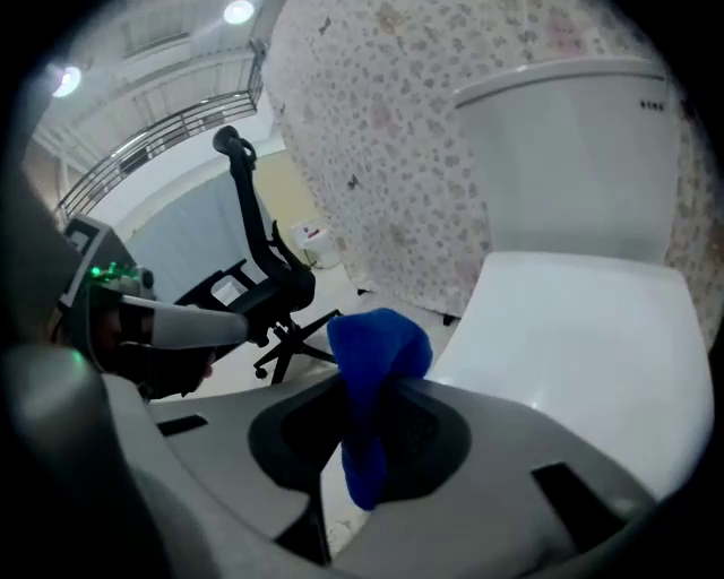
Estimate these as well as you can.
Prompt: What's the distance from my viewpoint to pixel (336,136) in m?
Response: 0.593

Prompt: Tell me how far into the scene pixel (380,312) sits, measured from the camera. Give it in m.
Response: 0.105

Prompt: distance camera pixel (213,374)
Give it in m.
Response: 1.049

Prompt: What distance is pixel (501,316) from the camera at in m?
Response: 0.179

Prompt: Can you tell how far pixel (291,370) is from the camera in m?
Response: 0.837

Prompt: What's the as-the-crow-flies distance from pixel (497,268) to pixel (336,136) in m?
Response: 0.801

